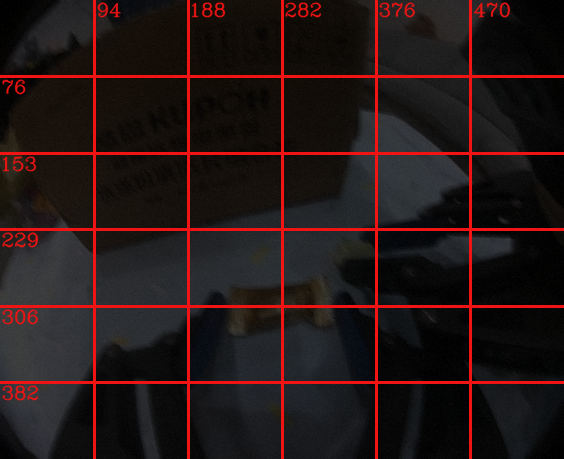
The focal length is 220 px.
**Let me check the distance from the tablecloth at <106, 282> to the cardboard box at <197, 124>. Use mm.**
137 mm

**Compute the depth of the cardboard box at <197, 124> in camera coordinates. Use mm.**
98 mm

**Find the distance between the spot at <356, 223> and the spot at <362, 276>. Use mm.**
56 mm

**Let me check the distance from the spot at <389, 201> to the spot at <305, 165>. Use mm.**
88 mm

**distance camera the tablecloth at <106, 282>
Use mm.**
128 mm

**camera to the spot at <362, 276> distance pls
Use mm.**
117 mm

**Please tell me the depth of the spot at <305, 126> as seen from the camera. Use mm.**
117 mm

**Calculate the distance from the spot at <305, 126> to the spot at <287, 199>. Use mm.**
60 mm

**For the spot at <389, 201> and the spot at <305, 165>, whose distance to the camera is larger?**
The spot at <389, 201>

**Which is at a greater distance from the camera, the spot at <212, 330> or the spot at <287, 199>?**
The spot at <287, 199>

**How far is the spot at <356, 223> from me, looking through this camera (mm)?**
160 mm

